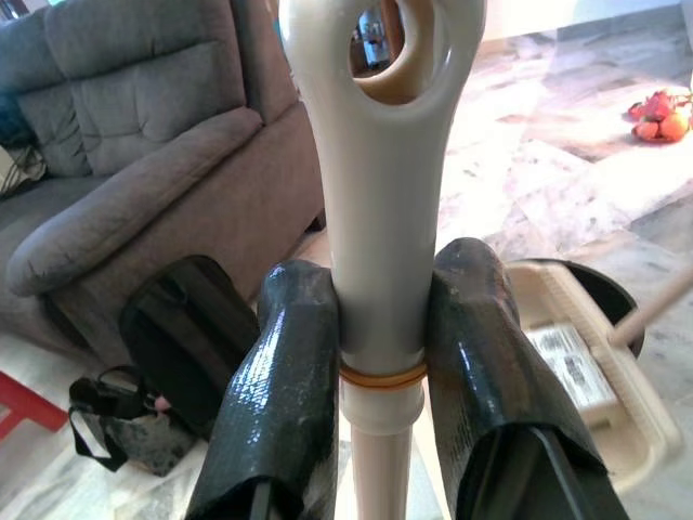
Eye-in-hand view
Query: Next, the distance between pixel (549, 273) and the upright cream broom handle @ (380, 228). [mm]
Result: 540 mm.
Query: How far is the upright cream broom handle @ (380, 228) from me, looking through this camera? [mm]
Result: 77 mm.
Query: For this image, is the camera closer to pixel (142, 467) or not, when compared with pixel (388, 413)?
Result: No.
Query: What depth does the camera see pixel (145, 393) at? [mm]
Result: 950 mm.
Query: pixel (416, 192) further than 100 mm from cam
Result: No.
